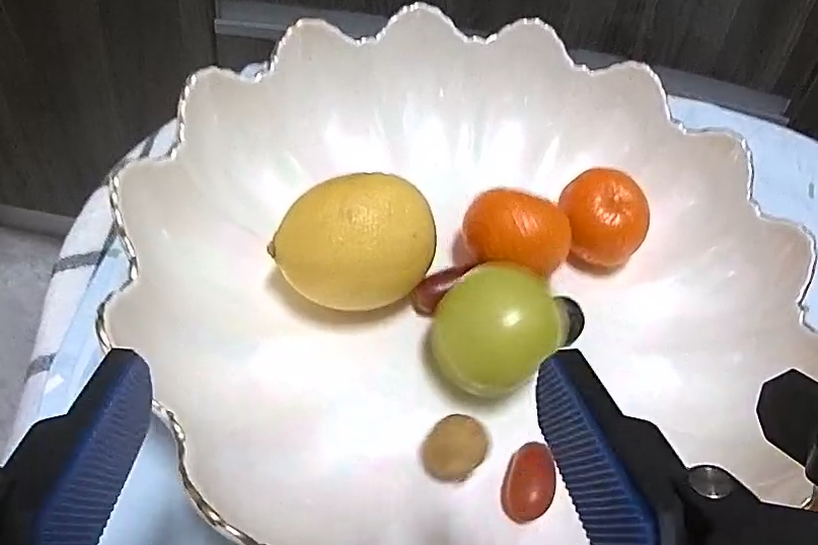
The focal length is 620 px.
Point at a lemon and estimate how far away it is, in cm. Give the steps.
Position in the image: (353, 243)
Opposite edges: (289, 284), (426, 201)
Span in pixels = sqrt((426 - 289)**2 + (284 - 201)**2) = 160 px
Actual span ~ 6.0 cm
Depth = focal length * actual span / span in pixels = 620 * 6.0 / 160 = 23.2 cm
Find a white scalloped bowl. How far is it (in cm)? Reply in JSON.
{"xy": [297, 413], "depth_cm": 21.8}
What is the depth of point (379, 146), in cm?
30.4
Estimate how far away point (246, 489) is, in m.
0.16
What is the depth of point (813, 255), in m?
0.21
